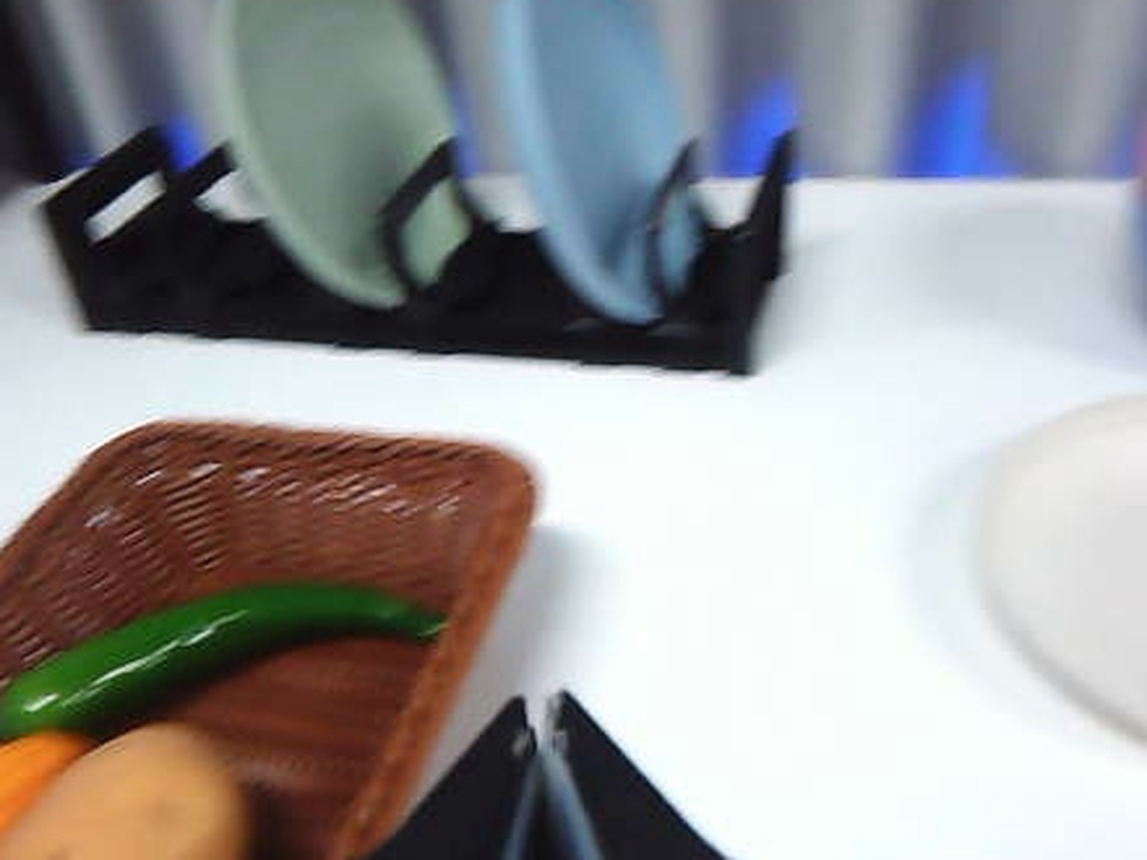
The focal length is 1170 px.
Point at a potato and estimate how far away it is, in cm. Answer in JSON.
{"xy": [131, 850], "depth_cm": 32.6}
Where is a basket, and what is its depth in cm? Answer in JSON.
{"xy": [183, 512], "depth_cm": 50.2}
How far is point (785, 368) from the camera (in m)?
0.609
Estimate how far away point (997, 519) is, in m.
0.469
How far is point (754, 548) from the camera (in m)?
0.504
